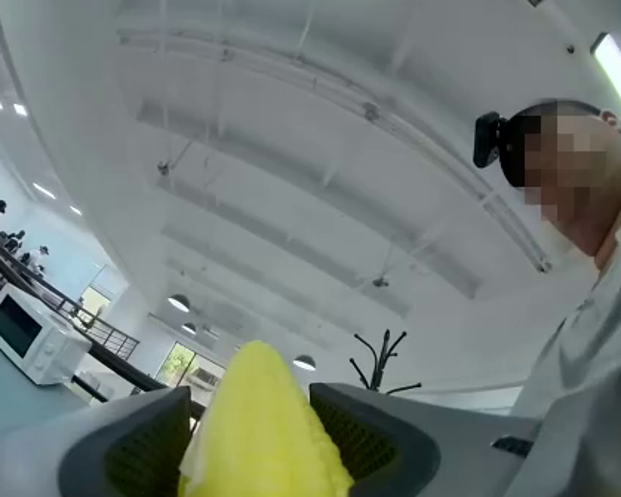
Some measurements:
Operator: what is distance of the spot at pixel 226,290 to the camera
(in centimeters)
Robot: 560.7 cm
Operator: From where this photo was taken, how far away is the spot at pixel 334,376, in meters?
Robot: 6.107 m
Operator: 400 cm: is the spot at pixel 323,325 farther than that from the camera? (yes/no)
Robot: Yes
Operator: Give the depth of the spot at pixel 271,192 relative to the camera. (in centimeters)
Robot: 325.9 cm
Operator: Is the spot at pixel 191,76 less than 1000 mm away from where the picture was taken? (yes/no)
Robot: No
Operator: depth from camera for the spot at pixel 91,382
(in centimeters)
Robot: 392.0 cm
